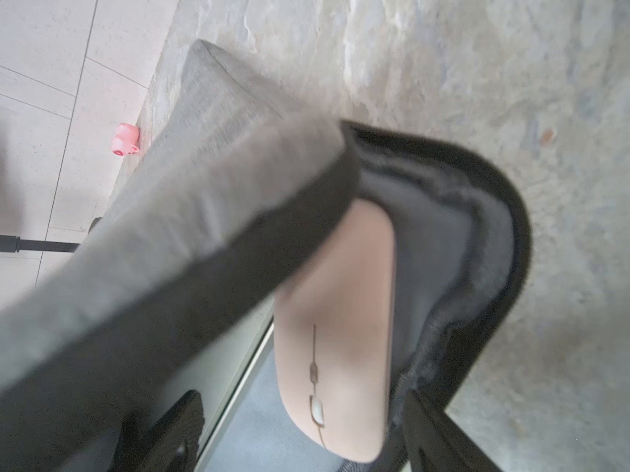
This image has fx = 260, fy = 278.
The image puts the wall tiles at (17,107) at a depth of 34.5cm.
From the lens, the spot at (561,261) is about 10.3cm away.
The depth at the spot at (63,193) is 44.8cm.
The camera is separated from the spot at (460,62) by 13.1cm.
